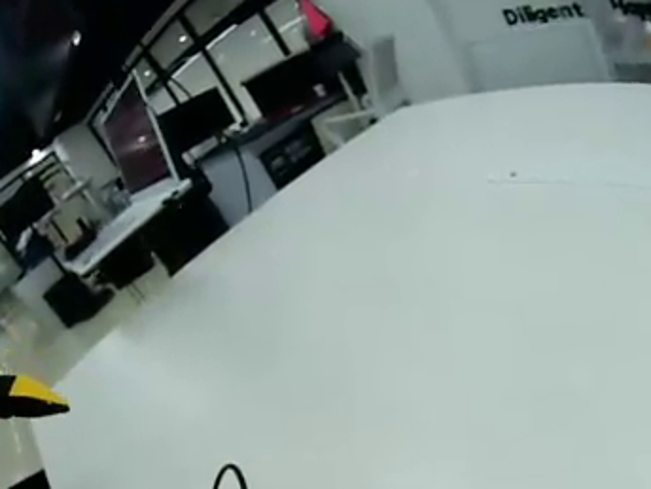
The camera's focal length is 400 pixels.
How far is pixel column 199, row 436 from where the picture was taken (m)? Format: JSON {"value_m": 0.271}
farther from camera: pixel column 549, row 264 or pixel column 169, row 38? Format: JSON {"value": "pixel column 169, row 38"}
Less than 0.3 m between the lens and pixel column 460, row 419? Format: JSON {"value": true}
What's the distance to pixel column 322, row 192 from the camera position (m)? Format: JSON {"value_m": 0.689}
Calculate the distance from pixel column 460, row 419 to pixel column 199, row 436. (in m) Format: JSON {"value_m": 0.195}
Guess how far pixel column 326, row 61 is from the lens. (in m) Format: JSON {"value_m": 2.319}
Not the pixel distance, the real one: how far is pixel column 549, row 264 from pixel column 169, row 38 (m)? Format: JSON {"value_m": 4.713}
